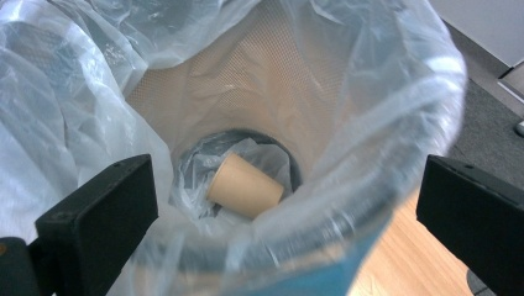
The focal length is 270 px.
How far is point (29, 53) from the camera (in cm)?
15.2
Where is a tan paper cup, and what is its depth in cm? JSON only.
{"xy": [242, 190], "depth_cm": 34.6}
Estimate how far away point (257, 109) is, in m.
0.359
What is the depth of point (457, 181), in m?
0.075
